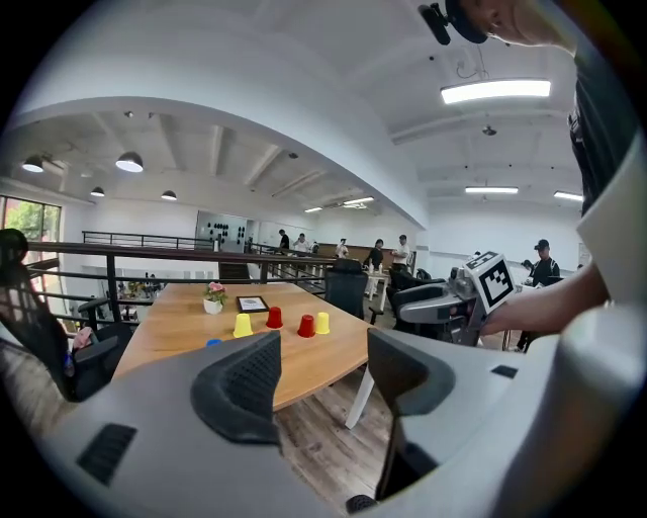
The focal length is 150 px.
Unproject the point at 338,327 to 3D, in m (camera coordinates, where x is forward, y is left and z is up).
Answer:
(0.689, -0.069, -0.336)

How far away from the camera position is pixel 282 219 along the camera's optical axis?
221.48 inches

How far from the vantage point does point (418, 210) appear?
3.492 m

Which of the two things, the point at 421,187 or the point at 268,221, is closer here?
the point at 421,187

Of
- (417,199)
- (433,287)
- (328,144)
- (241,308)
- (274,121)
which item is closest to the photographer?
(433,287)

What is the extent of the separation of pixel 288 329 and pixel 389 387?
24.65 inches

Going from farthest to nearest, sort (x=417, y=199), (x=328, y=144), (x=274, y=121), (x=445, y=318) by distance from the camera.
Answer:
(x=417, y=199) → (x=328, y=144) → (x=274, y=121) → (x=445, y=318)

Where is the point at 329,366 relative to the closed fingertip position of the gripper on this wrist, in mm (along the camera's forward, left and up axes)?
(308, -9, -291)

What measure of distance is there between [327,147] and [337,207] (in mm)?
4225

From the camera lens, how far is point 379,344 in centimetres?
7.7

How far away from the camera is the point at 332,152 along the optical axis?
5.195ft

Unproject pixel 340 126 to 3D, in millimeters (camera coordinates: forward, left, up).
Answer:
(1637, -215, 1720)

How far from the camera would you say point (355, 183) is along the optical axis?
2.105 meters

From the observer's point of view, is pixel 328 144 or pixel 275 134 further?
pixel 328 144

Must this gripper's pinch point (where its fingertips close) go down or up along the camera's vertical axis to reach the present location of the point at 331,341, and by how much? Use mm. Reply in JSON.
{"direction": "down", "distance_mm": 285}

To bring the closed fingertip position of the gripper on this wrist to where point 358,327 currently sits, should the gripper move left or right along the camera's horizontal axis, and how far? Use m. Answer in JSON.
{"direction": "right", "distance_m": 0.164}

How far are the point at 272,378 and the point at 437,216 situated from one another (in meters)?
5.363

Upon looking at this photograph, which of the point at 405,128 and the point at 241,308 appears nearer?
the point at 241,308

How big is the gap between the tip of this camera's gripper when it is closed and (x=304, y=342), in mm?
509

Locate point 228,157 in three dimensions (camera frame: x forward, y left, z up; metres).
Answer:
(3.626, 2.828, 2.990)

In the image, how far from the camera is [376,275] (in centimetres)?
281.2

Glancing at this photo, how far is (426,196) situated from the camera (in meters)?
3.928

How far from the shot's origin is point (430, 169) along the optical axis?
306.7 cm

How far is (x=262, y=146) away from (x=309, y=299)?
415.8 centimetres

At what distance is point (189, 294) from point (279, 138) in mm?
1513

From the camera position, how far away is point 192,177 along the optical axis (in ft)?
13.012

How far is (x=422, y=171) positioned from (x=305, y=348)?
460.9 centimetres
